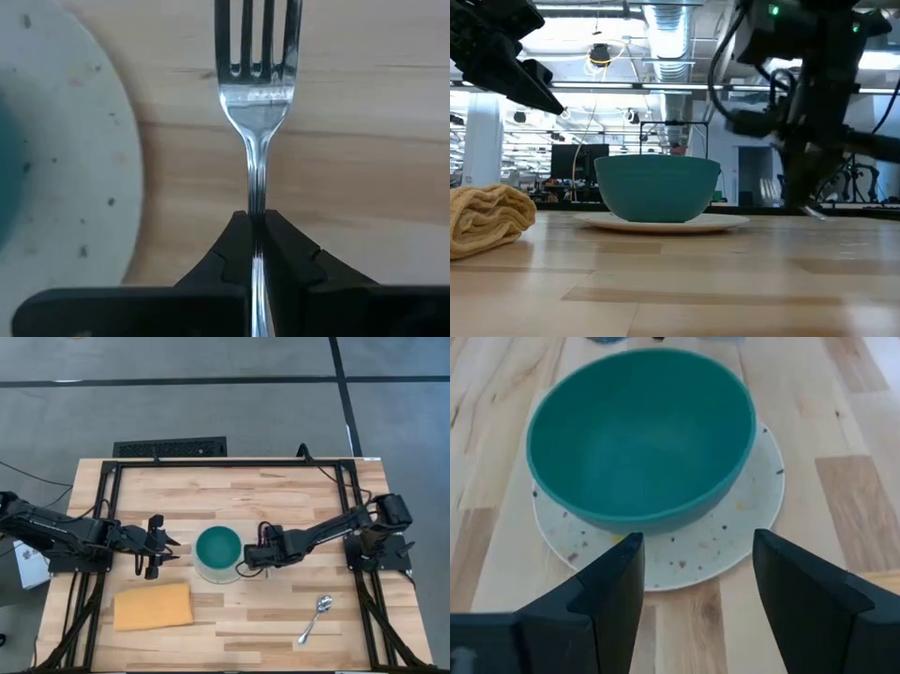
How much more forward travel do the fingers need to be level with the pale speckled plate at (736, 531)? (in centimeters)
Approximately 12.7 cm.
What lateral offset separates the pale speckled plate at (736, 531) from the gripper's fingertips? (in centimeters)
Roughly 4.1 cm right for the pale speckled plate at (736, 531).
